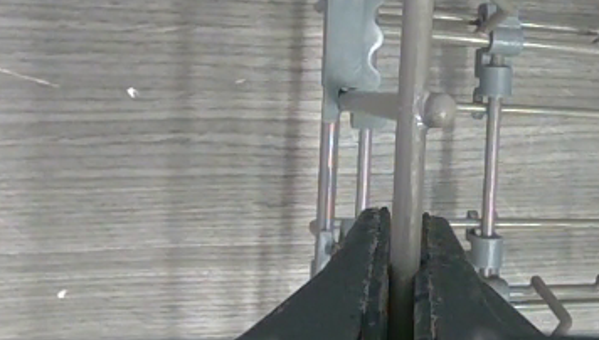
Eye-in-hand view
For the spot at 465,324 versus the spot at 54,265, the deeper object is the spot at 54,265.
The distance between the lens and the spot at 197,19 is 25.8cm.
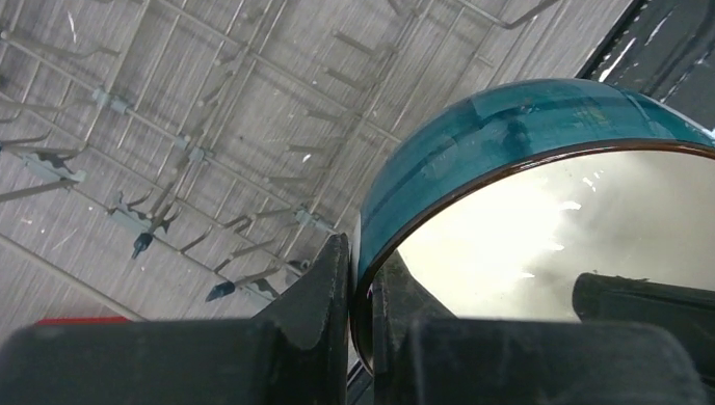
For the spot at 460,227 versus the spot at 652,135, the deeper object is the spot at 460,227.
The distance between the lens and the spot at 340,186 is 39.3cm.
